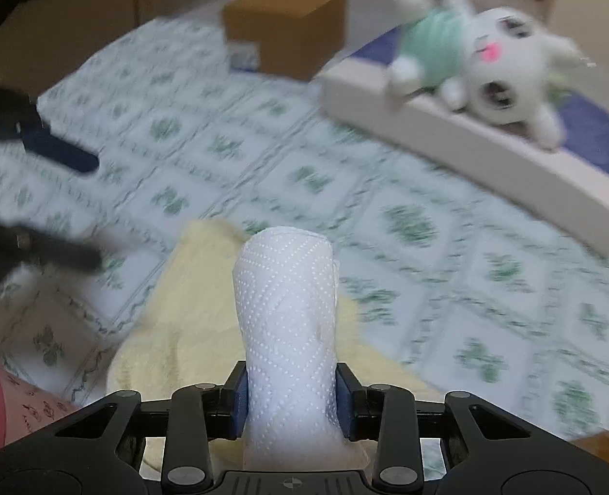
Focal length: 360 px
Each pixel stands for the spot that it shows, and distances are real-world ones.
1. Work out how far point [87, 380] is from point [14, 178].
32.3 cm
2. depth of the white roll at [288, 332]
12.1 cm
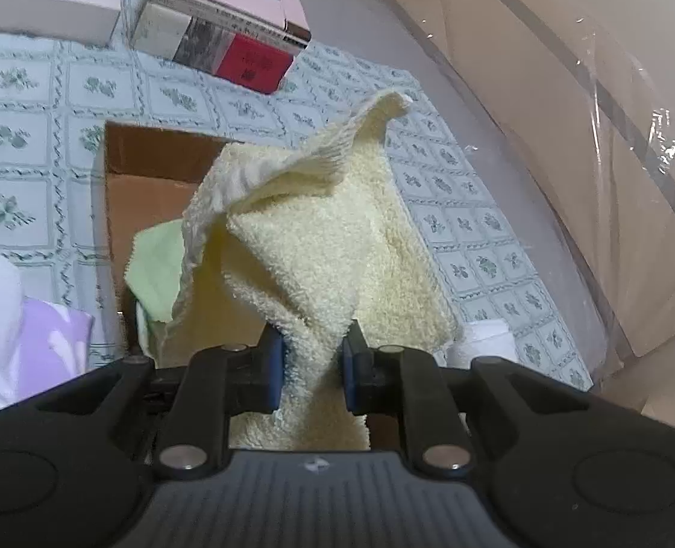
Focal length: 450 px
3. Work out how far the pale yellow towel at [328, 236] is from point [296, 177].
2.3 cm
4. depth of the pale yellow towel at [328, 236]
14.5 cm
